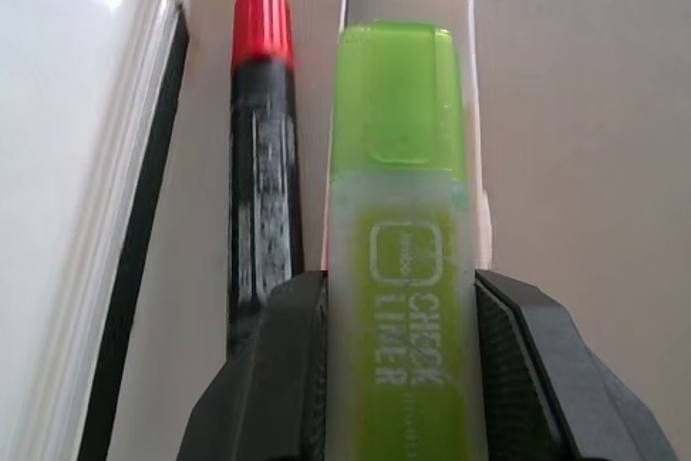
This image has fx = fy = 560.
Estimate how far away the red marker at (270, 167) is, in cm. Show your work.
True size ≈ 1.6 cm
Edge pixels: (231, 167), (298, 168)
Size in pixels = √((298 − 231)² + (168 − 167)²) = 67 px
Distance = focal length × true size ÷ size in pixels = 560 × 1.6 ÷ 67 = 13.4 cm
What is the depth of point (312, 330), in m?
0.075
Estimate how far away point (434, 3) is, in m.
0.174
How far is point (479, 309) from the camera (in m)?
0.086
